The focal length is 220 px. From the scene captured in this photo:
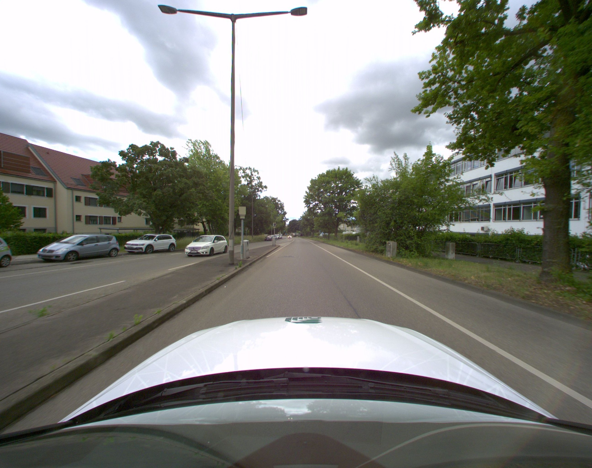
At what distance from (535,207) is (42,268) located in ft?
63.1

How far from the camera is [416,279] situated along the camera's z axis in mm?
7302

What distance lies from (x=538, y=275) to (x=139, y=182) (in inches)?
1034

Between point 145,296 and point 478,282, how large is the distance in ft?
27.9

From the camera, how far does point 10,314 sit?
14.1 ft

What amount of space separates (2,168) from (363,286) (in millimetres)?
43639

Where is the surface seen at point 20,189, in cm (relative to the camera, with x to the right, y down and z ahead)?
(-3521, -538, 2794)

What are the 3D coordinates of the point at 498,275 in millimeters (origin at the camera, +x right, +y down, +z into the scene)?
(6108, 1296, 6827)

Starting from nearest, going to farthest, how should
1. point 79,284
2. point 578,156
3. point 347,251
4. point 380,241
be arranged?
point 578,156, point 79,284, point 380,241, point 347,251

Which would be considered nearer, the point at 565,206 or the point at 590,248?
the point at 590,248

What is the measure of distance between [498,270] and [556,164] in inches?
146

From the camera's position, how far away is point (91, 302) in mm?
4649

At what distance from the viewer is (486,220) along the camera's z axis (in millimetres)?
28823

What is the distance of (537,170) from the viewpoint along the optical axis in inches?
220

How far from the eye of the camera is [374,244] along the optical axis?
14731 mm

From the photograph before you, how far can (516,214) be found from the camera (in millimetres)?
27336

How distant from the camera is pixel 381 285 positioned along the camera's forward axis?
21.8 ft

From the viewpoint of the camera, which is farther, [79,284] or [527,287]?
[79,284]

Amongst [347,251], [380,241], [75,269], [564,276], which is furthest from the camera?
[347,251]

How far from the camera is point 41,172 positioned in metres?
30.4

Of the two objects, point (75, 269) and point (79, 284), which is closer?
point (79, 284)

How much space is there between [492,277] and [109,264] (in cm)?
1663

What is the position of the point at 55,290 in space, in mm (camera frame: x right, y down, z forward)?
(-6849, 1595, 6198)
